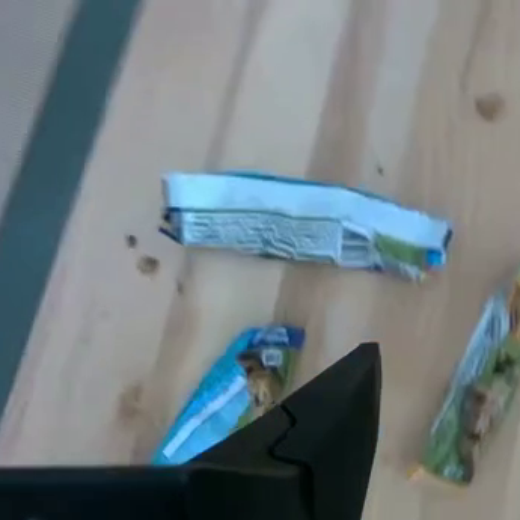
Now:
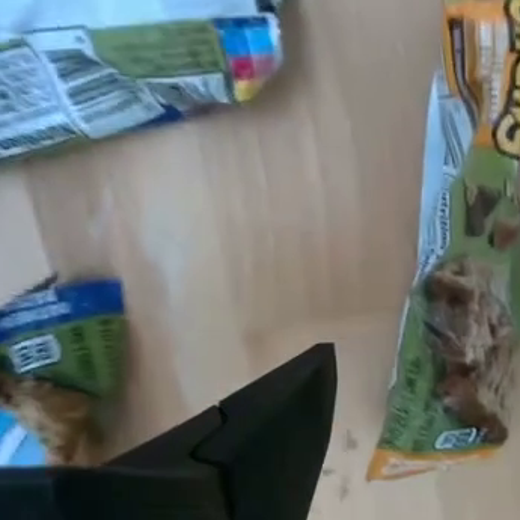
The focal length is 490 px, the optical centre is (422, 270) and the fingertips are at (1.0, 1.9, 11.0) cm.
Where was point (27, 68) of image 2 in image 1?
[332, 229]
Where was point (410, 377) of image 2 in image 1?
[445, 430]
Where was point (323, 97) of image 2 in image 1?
[442, 286]
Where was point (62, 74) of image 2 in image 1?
[343, 236]
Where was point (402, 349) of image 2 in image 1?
[445, 413]
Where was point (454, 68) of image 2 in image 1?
[511, 303]
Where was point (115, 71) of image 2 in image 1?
[371, 246]
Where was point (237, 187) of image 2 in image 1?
[385, 310]
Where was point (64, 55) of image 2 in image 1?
[352, 231]
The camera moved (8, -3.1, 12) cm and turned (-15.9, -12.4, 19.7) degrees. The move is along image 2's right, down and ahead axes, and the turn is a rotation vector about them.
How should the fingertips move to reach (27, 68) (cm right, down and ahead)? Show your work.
Match in image 1: (332, 229)
Lens distortion: small
With the camera's turn undone = (332, 229) rotated by (15.9, 12.4, -19.7) degrees = (403, 106)
Parallax in x = 403 − 27 = 376 px
Pixels from centre = 403 − 422 = -19 px
Depth = (focal length × move right − pixels from centre × move ahead) ÷ parallax = (490 × 8 − (-19) × 12) ÷ 376 = (3920 − (-228)) ÷ 376 = 4148 ÷ 376 = 11.0 cm
Right of the camera = (x − centre x) × depth ÷ focal length = (27 − 422) × 11.0 ÷ 490 = -8.9 cm
Down from the camera = (y − centre y) × depth ÷ focal length = (68 − 270) × 11.0 ÷ 490 = -4.5 cm
From the fingertips = (right, down, depth) − fingertips = (-8.9, -4.5, 11.0) − (1.0, 1.9, 11.0) = (-9.9, -6.4, 0.0) cm
Would the fingertips close on that exact spot? no
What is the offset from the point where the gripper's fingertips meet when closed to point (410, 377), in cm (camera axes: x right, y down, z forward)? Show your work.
Match in image 1: (445, 430)
Lens distortion: small
With the camera's turn undone = (445, 430) rotated by (15.9, 12.4, -19.7) degrees = (579, 259)
Parallax in x = 579 − 410 = 169 px
Pixels from centre = 579 − 422 = 157 px
Depth = (focal length × move right − pixels from centre × move ahead) ÷ parallax = (490 × 8 − 157 × 12) ÷ 169 = (3920 − 1884) ÷ 169 = 2036 ÷ 169 = 12.0 cm
Right of the camera = (x − centre x) × depth ÷ focal length = (410 − 422) × 12.0 ÷ 490 = -0.3 cm
Down from the camera = (y − centre y) × depth ÷ focal length = (377 − 270) × 12.0 ÷ 490 = 2.6 cm
From the fingertips = (right, down, depth) − fingertips = (-0.3, 2.6, 12.0) − (1.0, 1.9, 11.0) = (-1.3, 0.7, 1.0) cm
Would the fingertips close on that exact spot? maybe
